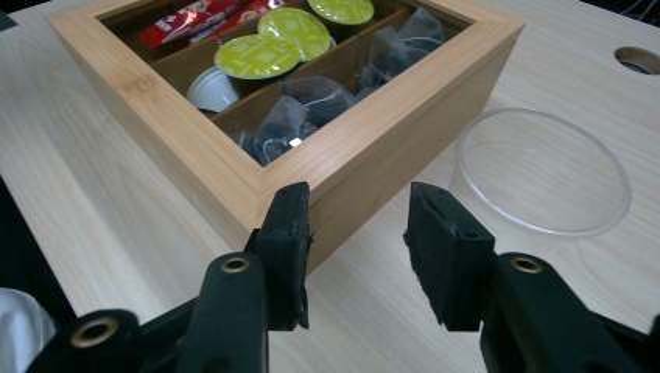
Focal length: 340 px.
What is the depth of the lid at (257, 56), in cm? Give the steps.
Real size ≈ 5.1 cm
Endpoints: (215, 56), (298, 56)
Size in pixels = 298 - 215 = 83 px
Distance from the camera = focal length · real size / size in pixels = 340 · 5.1 / 83 = 20.9 cm
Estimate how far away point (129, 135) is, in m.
0.280
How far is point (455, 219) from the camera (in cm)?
7.8
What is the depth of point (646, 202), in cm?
24.6
